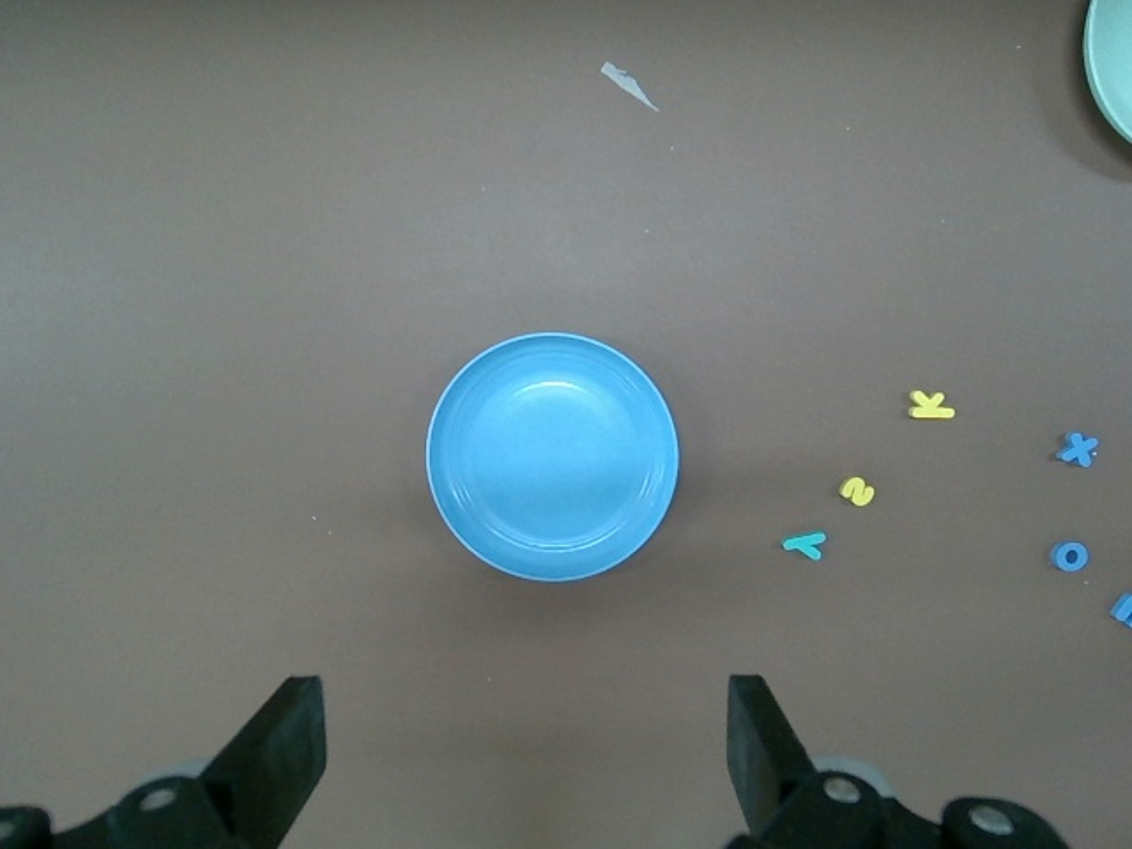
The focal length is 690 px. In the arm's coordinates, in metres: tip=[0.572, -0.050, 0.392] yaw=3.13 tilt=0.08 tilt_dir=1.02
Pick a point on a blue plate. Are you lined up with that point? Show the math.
Blue plate: at (552, 451)
Spot straight below the gripper: (577, 434)
Offset right in the image ≈ -0.020 m
Offset up in the image ≈ -0.013 m
Image right, in the arm's axes = (cos(yaw), sin(yaw)) = (cos(3.13), sin(3.13)) = (-1.000, 0.012)
Image up, in the arm's axes = (-sin(yaw), cos(yaw)) = (-0.012, -1.000)
Move = offset right × image right + offset up × image up = -0.020 × (-1.000, 0.012) + (-0.013) × (-0.012, -1.000) = (0.020, 0.013) m
New position = tip + move = (0.572, -0.050) + (0.020, 0.013) = (0.592, -0.037) m
Length of the move = √(0.020² + 0.013²) = 0.024 m
Lined up (within 0.02 m)? 0.024 ≥ 0.02, so no
